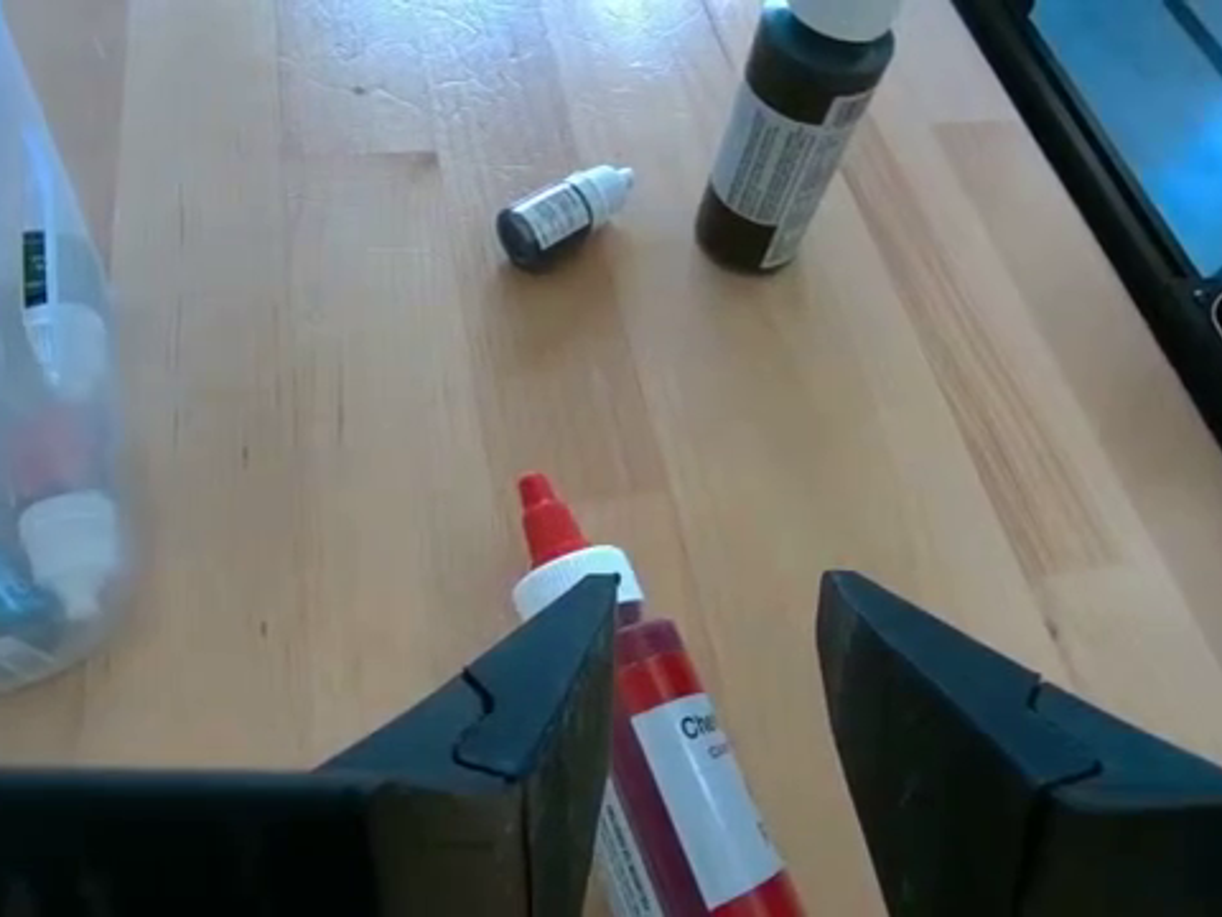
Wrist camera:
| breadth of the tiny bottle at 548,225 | 1.9 cm |
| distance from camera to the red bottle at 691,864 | 14.9 cm |
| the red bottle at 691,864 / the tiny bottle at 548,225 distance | 17.2 cm |
